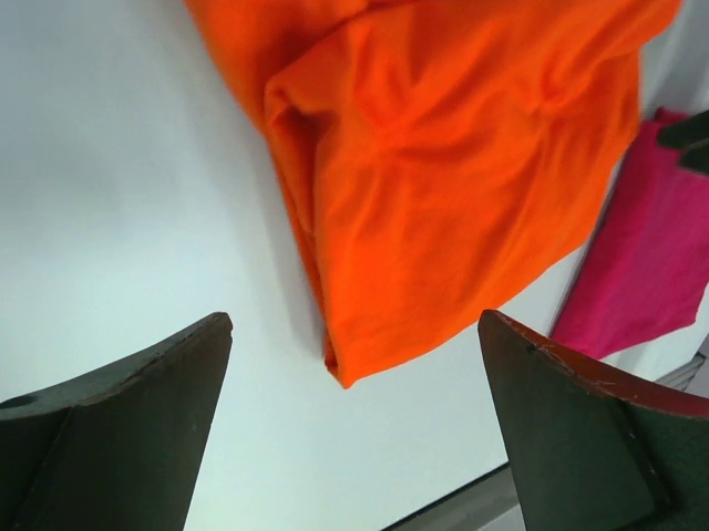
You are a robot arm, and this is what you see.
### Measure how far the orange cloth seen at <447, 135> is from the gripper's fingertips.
10.4cm

